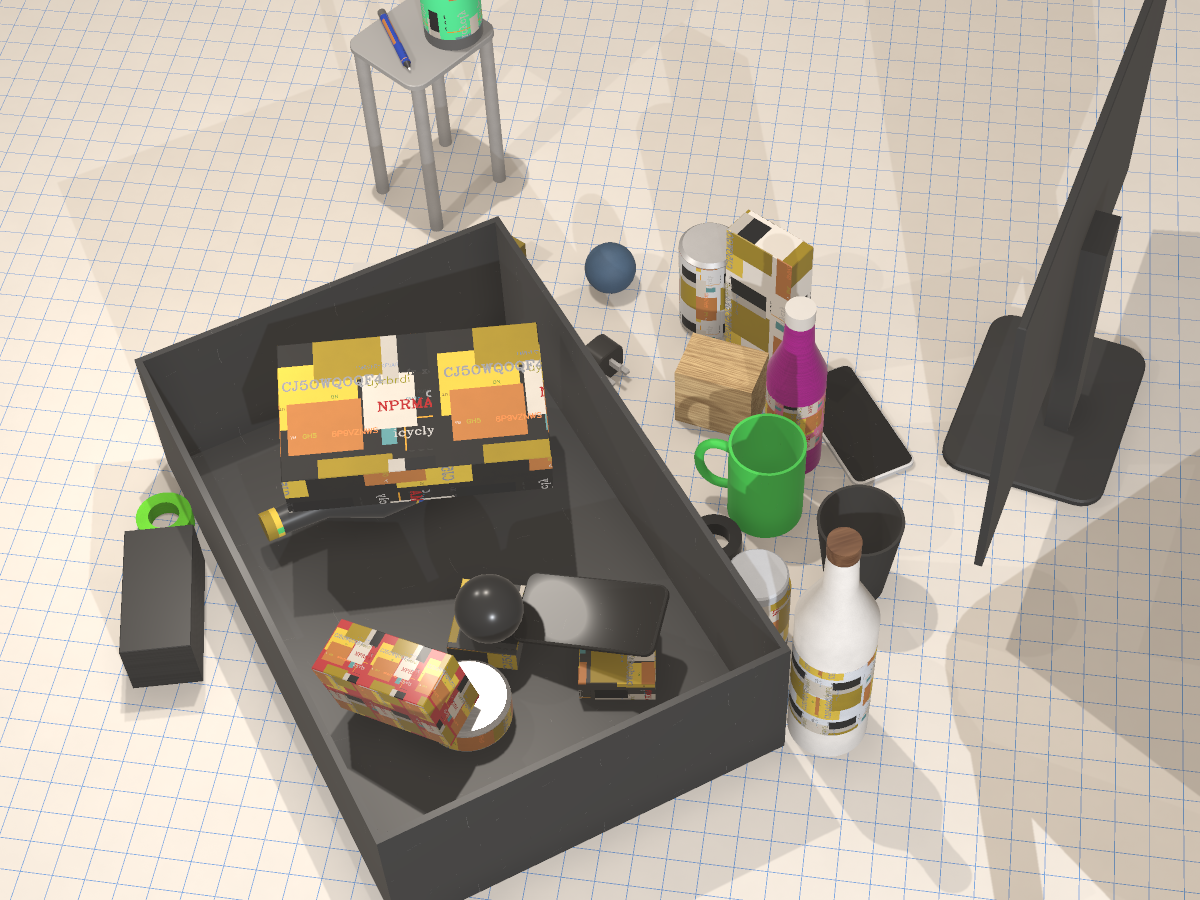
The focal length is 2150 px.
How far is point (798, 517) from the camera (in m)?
2.186
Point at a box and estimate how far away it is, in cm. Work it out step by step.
Position in the image: (162, 606)
Opposite edges: (160, 685), (163, 527)
Size in the image = sqrt((163 - 160)^2 + (685 - 527)^2) = 158 px
True size: about 15.7 cm
Distance = focal length * true size / size in the image = 2150 * 15.7 / 158 = 213.6 cm
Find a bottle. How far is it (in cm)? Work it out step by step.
Position in the image: (799, 377)
Opposite edges: (766, 382), (825, 386)
Size in the image = sqrt((825 - 766)^2 + (386 - 382)^2) = 59 px
True size: about 5.8 cm
Distance = focal length * true size / size in the image = 2150 * 5.8 / 59 = 211.4 cm
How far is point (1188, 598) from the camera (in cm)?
212.1
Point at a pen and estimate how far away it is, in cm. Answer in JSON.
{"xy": [394, 38], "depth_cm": 230.4}
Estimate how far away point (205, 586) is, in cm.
217.0
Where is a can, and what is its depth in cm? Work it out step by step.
Position in the image: (703, 279)
Opposite edges: (679, 279), (725, 281)
Size in the image = sqrt((725 - 679)^2 + (281 - 279)^2) = 46 px
True size: about 5.0 cm
Distance = focal length * true size / size in the image = 2150 * 5.0 / 46 = 233.7 cm
